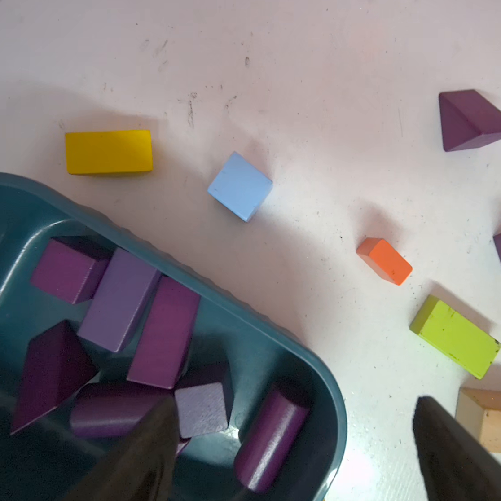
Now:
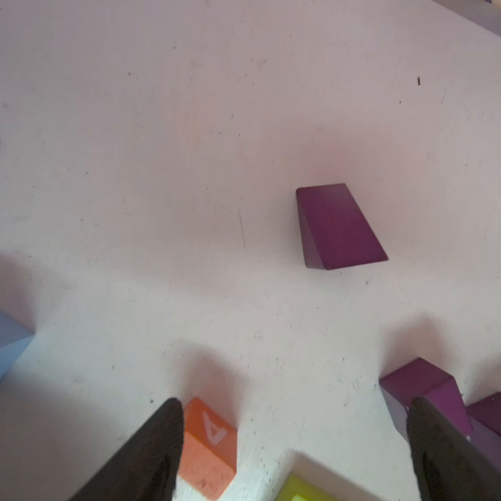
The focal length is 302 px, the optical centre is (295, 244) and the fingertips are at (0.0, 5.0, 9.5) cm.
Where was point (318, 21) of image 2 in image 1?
out of view
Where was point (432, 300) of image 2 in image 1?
out of view
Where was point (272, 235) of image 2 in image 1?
[421, 128]
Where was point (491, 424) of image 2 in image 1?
out of view
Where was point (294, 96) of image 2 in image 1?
[439, 23]
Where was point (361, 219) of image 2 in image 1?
[494, 110]
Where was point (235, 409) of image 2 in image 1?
[393, 247]
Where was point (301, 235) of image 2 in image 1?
[441, 127]
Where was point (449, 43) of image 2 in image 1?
out of view
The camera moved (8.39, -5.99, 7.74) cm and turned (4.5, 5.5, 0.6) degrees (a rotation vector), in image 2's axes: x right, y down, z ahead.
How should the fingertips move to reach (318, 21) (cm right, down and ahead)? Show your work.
Match in image 1: out of view, so can't triangulate
Depth by eye ≈ 17.5 cm
Right of the camera ≈ 1.4 cm
Down from the camera ≈ -12.1 cm
From the fingertips = (right, down, depth) − fingertips = (1.4, -12.1, 17.5) − (0.0, 5.0, 9.5) = (1.4, -17.1, 8.0) cm
If I closed now, would that point be between the fingertips? no
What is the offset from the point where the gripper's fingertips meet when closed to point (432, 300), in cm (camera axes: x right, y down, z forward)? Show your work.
Match in image 1: out of view, so can't triangulate
Depth by eye ≈ 18.1 cm
Right of the camera ≈ 8.3 cm
Down from the camera ≈ 3.2 cm
From the fingertips = (right, down, depth) − fingertips = (8.3, 3.2, 18.1) − (0.0, 5.0, 9.5) = (8.3, -1.8, 8.6) cm
If I closed now, would that point be between the fingertips? no
